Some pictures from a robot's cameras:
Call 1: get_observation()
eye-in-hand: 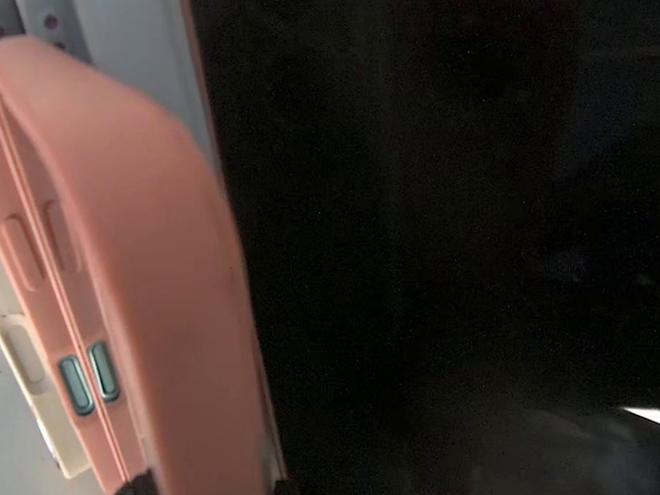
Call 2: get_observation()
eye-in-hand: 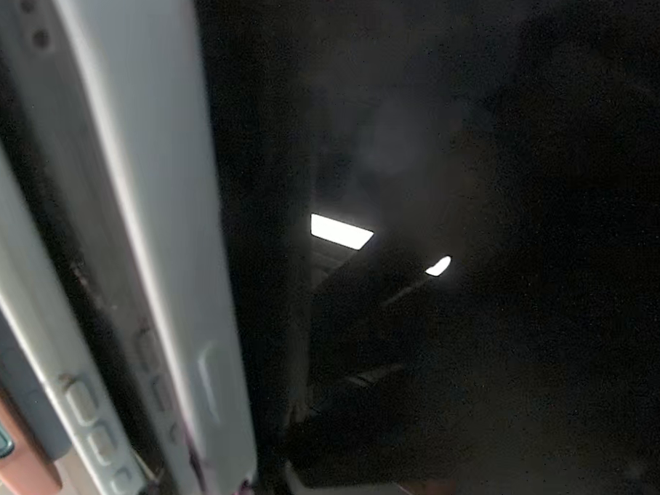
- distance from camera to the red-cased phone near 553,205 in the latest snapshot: 57 millimetres
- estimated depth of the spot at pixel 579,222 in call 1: 72 millimetres
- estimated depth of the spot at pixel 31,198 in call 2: 62 millimetres
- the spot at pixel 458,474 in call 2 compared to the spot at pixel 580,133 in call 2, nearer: the spot at pixel 580,133 in call 2
